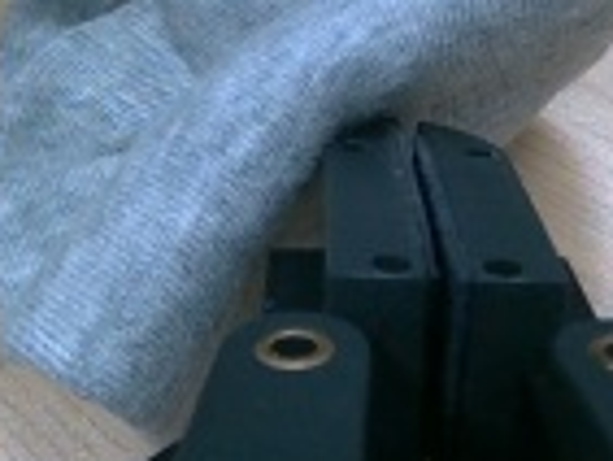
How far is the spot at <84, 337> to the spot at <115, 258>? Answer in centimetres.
0.8 centimetres
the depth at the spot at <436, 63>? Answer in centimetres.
9.2 centimetres
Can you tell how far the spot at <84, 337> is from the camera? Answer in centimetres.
9.3 centimetres
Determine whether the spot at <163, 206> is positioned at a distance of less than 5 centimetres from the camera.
nope
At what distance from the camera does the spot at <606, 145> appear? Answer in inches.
5.3 inches
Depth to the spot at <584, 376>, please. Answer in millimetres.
66 millimetres
